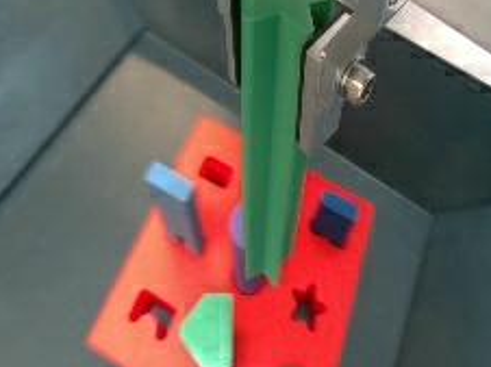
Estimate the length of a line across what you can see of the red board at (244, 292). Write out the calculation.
Real span ≈ 22.9 cm
Edges: (137, 239), (341, 341)
Span in pixels = √((341 - 137)² + (341 - 239)²) = 228 px
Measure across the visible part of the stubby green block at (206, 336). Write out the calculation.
Real span ≈ 3.7 cm
Edges: (181, 336), (233, 336)
Span in pixels = 233 - 181 = 52 px
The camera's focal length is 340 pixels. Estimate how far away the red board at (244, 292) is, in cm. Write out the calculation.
Depth = focal length · real span / span in pixels = 340 · 22.9 / 228 = 34.1 cm
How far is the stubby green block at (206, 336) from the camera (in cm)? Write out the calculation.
Depth = focal length · real span / span in pixels = 340 · 3.7 / 52 = 24.2 cm
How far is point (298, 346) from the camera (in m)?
0.34
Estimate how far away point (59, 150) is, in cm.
46.1
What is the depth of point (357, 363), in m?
0.38
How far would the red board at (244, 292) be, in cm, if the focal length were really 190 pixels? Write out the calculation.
Depth = focal length · real span / span in pixels = 190 · 22.9 / 228 = 19.1 cm
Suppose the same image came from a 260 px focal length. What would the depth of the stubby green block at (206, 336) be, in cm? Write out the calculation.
Depth = focal length · real span / span in pixels = 260 · 3.7 / 52 = 18.5 cm
